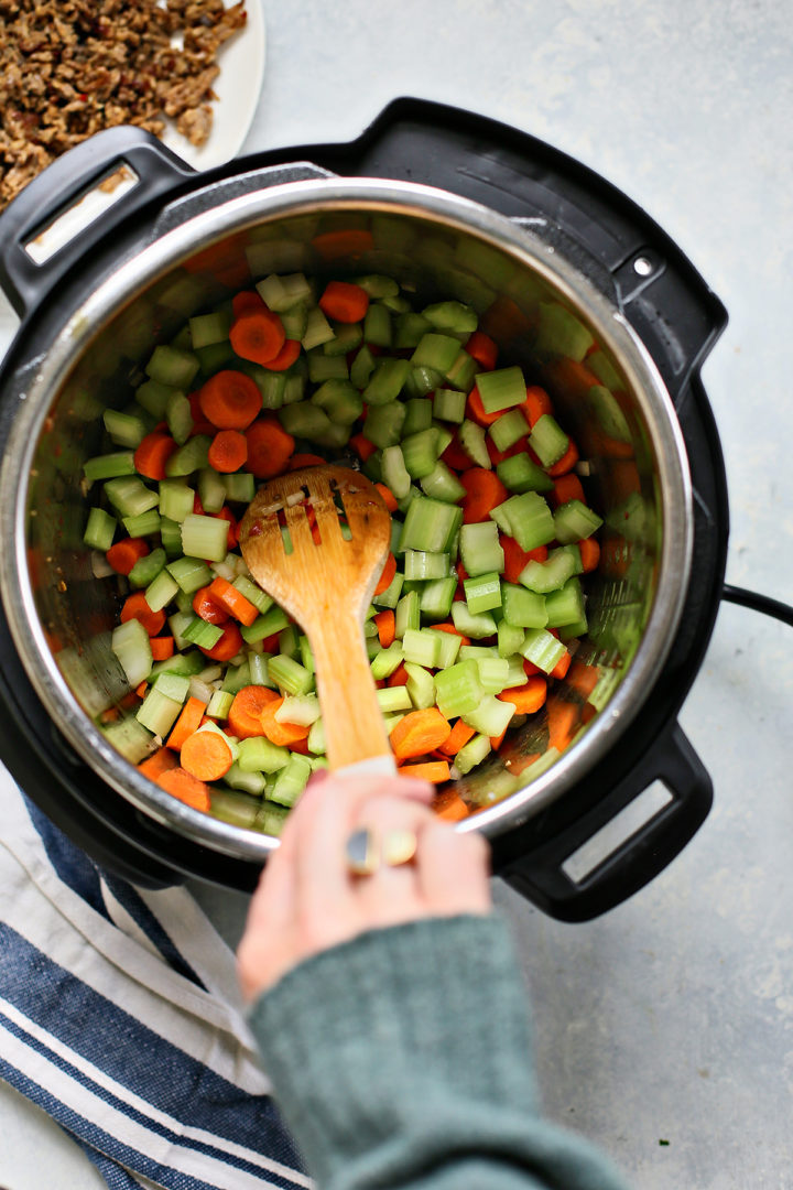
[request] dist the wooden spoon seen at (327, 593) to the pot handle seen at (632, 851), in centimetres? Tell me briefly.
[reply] Approximately 14.6 cm.
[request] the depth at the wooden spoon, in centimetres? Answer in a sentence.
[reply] The wooden spoon sits about 46.6 cm away.
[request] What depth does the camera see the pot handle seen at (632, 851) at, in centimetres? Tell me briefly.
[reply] Roughly 44.1 cm from the viewpoint.
